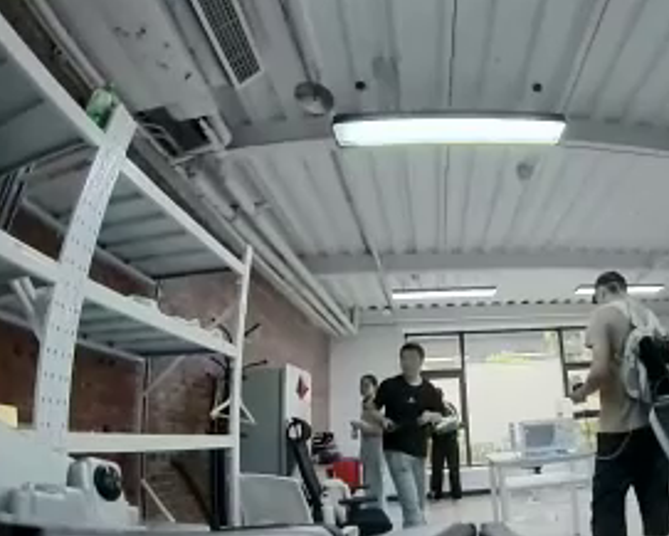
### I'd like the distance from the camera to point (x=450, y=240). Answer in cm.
I'd say 376.0 cm.

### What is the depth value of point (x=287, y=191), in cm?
Depth: 328.1 cm.

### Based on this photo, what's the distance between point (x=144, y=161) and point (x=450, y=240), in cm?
275.2 cm or so.

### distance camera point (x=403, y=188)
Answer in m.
Looks like 3.091 m.

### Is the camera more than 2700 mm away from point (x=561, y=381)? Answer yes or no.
Yes.

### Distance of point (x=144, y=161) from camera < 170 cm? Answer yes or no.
No.

